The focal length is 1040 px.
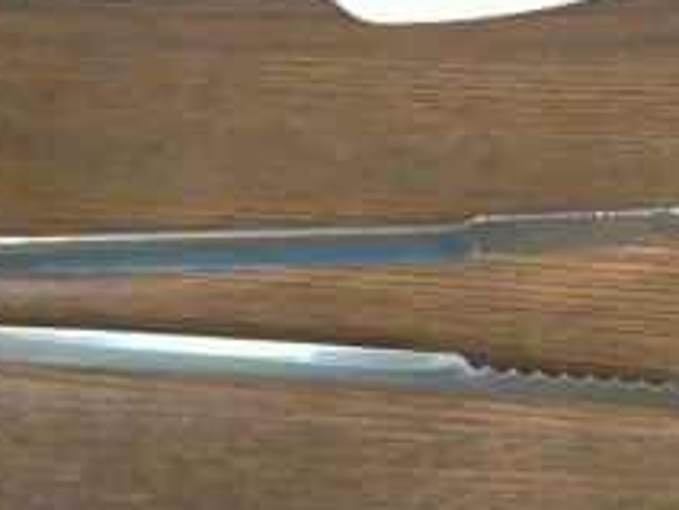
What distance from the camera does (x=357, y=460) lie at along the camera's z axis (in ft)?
0.682

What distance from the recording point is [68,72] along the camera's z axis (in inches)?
11.04

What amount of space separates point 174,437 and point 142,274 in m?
0.042

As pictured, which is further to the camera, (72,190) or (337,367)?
(72,190)

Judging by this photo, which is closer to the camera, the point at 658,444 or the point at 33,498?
the point at 658,444

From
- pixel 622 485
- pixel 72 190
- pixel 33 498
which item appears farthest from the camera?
pixel 72 190

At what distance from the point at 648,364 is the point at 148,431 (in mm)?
105

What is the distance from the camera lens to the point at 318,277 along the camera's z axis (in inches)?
9.18

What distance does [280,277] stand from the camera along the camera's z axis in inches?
9.26

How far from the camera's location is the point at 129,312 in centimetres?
23.7

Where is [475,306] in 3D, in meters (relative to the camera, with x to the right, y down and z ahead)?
(0.029, 0.011, 0.222)

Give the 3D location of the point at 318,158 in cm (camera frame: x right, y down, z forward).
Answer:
(-0.4, -2.2, 25.0)

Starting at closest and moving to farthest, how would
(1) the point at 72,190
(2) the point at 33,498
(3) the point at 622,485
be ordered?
1. (3) the point at 622,485
2. (2) the point at 33,498
3. (1) the point at 72,190

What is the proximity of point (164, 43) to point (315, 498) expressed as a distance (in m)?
0.132

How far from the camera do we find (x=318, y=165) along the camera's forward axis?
0.249 m

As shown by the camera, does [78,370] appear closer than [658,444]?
No

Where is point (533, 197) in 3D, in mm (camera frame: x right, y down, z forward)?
(44, -13, 233)

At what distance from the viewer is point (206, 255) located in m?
0.242

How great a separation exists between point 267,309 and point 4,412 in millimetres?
60

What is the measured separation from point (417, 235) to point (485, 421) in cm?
4.7

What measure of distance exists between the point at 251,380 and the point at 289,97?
0.250ft

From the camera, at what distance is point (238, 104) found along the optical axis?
10.39 inches

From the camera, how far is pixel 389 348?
22.0cm
